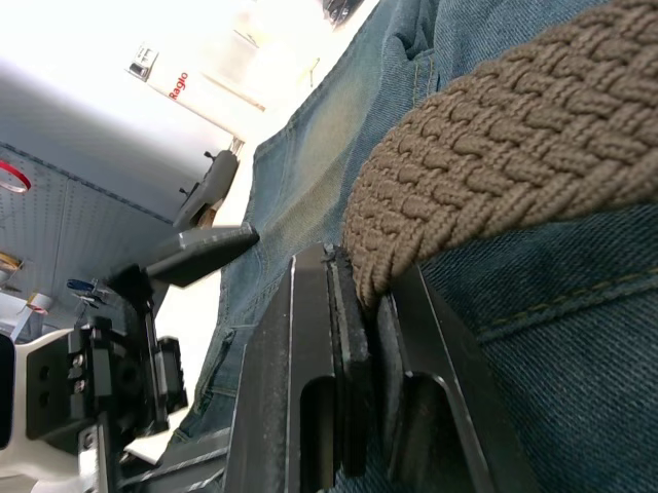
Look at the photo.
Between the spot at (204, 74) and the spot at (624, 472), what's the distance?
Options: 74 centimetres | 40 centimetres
74 centimetres
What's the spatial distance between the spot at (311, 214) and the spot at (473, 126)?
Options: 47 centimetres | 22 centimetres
22 centimetres
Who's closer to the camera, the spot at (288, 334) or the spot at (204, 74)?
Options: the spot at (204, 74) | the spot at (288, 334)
the spot at (288, 334)
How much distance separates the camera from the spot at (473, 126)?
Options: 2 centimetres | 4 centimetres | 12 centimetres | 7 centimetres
7 centimetres
